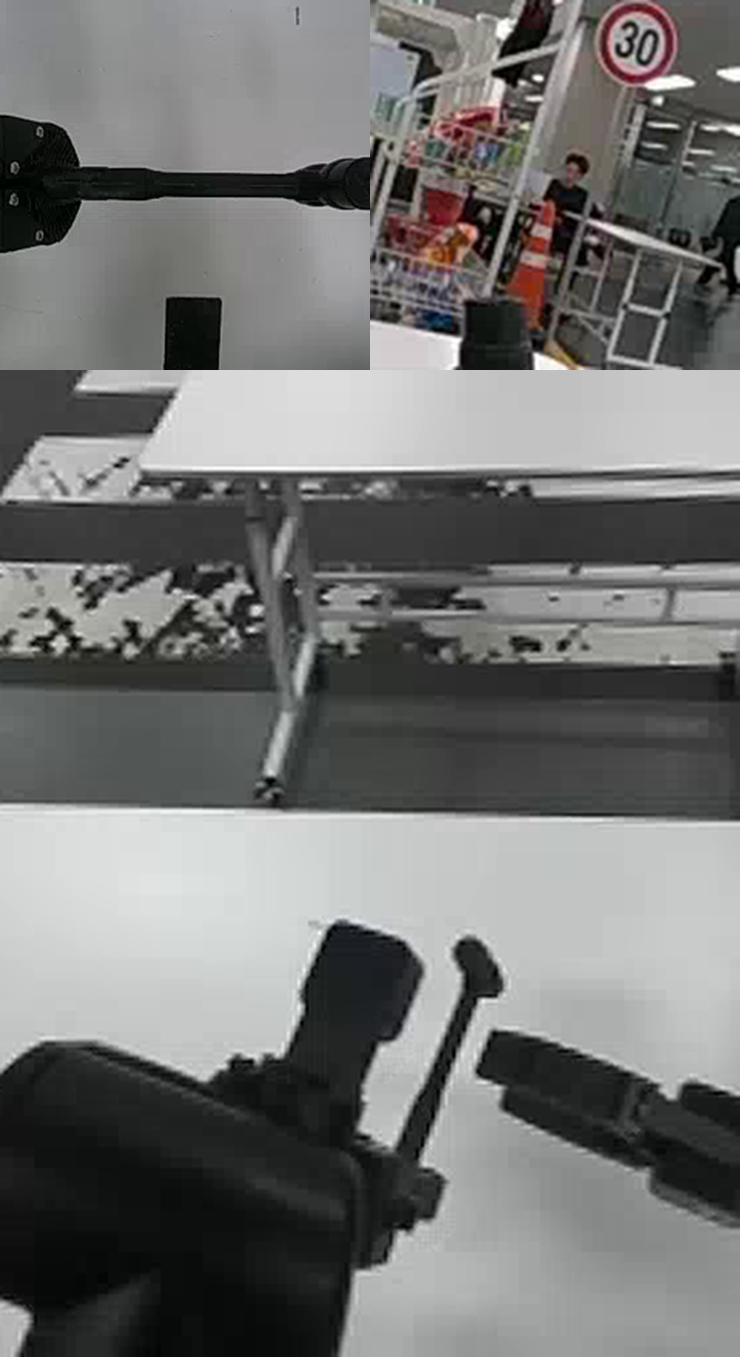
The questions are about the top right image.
Question: Would you say point (680, 163) sits under 1000 cm away from the camera? (Y/N)
Answer: Y

Question: Less than 200 cm between the lens and point (538, 252)? (Y/N)
Answer: N

Question: Give me the range from the camera to point (429, 203). (Unit: cm)
Answer: Point (429, 203) appears at a camera distance of 172 cm.

Question: How far off is point (469, 119) from whoever took this picture in cm?
Answer: The camera sees point (469, 119) at a depth of 125 cm.

Question: Tell me the distance from the camera to point (565, 195). (Unit: cm)
Answer: The depth of point (565, 195) is 424 cm.

Question: Give me the range from the camera to point (680, 137). (Unit: cm)
Answer: In camera coordinates, point (680, 137) has a depth of 630 cm.

Question: How far away does point (732, 85) sit from the point where this was shot in cm?
Answer: Point (732, 85) has a depth from the camera of 625 cm.

